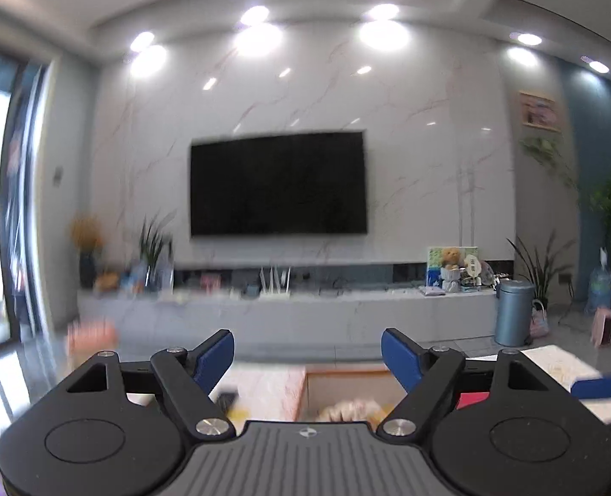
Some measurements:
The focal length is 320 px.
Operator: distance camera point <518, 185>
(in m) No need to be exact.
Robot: about 2.04 m
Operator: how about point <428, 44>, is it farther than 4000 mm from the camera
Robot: no
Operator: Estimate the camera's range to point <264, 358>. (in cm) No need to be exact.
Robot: about 179 cm
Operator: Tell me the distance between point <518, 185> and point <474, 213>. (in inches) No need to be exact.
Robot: about 20 in
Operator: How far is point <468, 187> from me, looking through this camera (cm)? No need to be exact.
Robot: about 205 cm
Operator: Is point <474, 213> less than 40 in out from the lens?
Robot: no
